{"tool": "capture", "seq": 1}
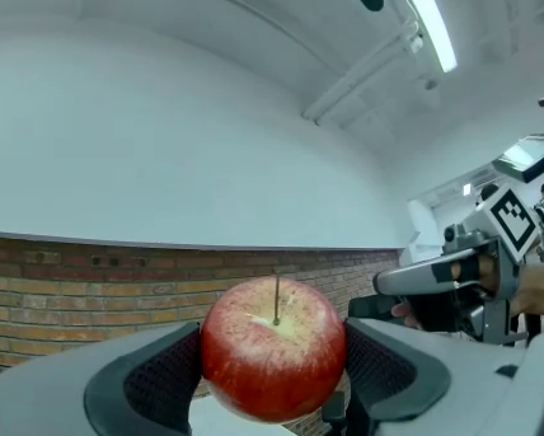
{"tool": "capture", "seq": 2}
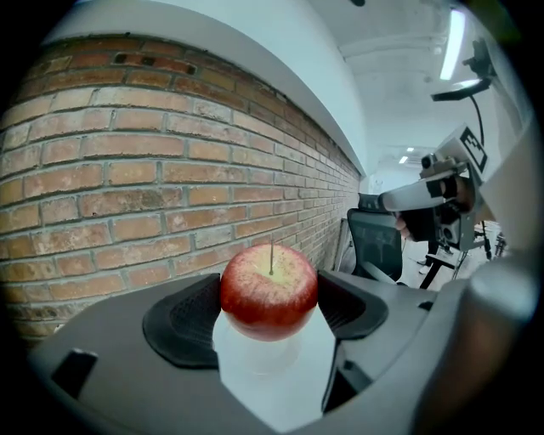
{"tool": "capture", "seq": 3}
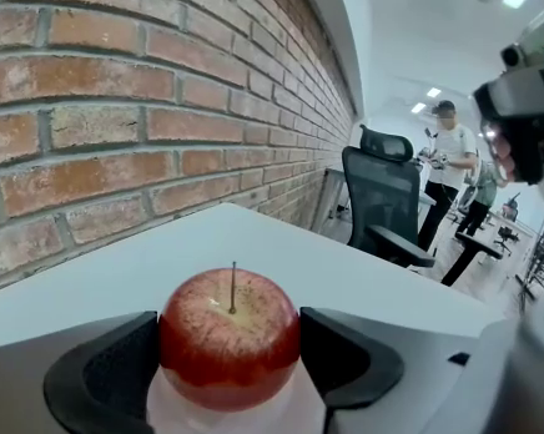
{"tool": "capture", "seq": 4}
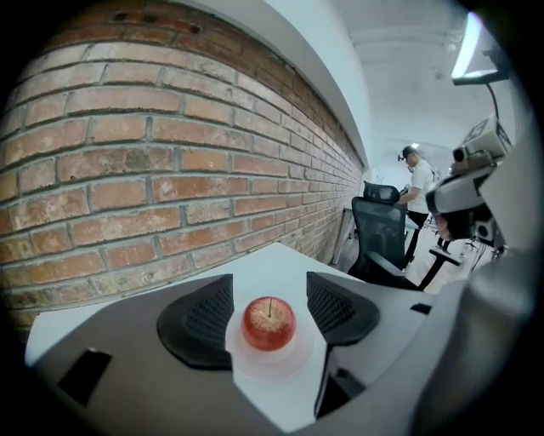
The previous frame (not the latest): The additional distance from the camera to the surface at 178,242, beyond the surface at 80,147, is 0.105 m.
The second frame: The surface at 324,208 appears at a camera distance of 0.914 m.
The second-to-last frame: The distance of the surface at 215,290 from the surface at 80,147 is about 0.223 m.
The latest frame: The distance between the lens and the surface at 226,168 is 0.293 m.
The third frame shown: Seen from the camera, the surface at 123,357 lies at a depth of 0.041 m.
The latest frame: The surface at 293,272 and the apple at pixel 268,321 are 0.213 m apart.
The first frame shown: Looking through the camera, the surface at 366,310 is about 1.053 m away.
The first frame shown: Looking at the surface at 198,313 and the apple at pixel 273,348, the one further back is the surface at 198,313.
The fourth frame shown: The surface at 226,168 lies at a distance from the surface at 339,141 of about 0.969 m.
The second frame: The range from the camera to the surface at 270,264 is 0.080 m.
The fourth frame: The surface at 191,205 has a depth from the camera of 0.252 m.
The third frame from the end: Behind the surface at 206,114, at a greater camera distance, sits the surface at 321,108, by 0.198 m.
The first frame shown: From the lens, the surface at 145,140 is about 0.777 m away.
